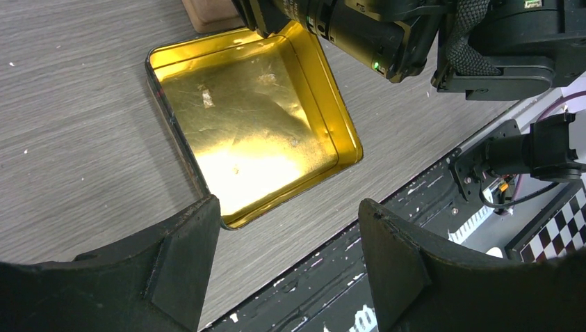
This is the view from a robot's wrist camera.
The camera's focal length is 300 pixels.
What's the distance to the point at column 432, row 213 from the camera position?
It's roughly 44.0 centimetres from the lens.
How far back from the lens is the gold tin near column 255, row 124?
Roughly 33.1 centimetres from the viewpoint.
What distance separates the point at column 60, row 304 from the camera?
5.1 centimetres or so.
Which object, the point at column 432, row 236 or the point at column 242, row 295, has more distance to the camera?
The point at column 242, row 295 is more distant.
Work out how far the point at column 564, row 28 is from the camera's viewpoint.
The depth is 14.2 centimetres.
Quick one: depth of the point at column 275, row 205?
I'd estimate 28.2 centimetres.
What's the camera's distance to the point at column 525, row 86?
It's roughly 16.5 centimetres from the lens.
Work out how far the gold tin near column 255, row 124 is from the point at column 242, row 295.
Best guess: 18.2 centimetres.
